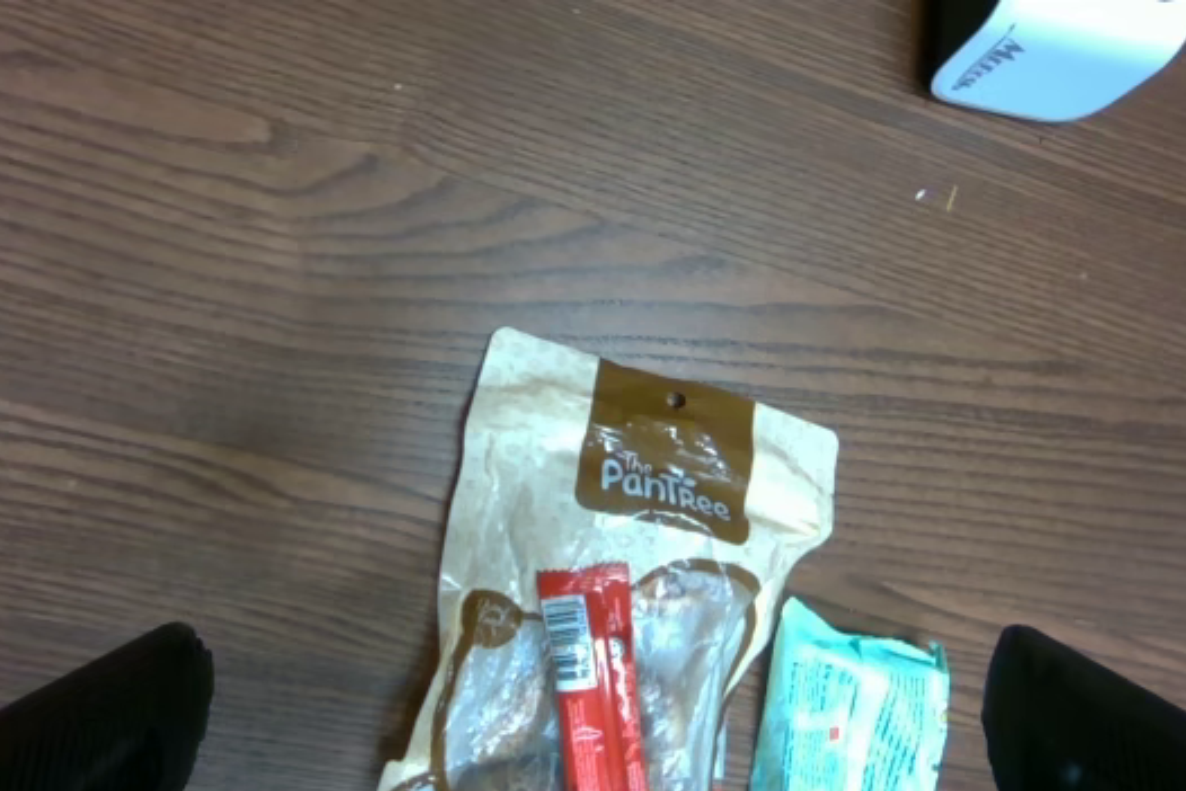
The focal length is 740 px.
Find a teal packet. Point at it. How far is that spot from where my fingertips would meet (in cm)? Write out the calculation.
Where the fingertips would meet: pixel (583, 666), depth ≈ 9.5 cm
Teal packet: pixel (853, 720), depth ≈ 28.8 cm
Forward = object depth - fingertip depth = 28.8 - 9.5 = 19.3 cm
Right of the fingertips ≈ 10.5 cm
Down from the fingertips ≈ 9.0 cm
Straight-line distance = √(forward² + right² + down²) = √(19.3² + 10.5² + 9.0²) = 23.7 cm
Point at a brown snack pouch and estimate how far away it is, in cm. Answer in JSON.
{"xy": [634, 469], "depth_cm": 27.3}
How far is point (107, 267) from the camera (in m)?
0.257
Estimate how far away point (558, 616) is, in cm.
26.2
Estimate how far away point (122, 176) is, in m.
0.259
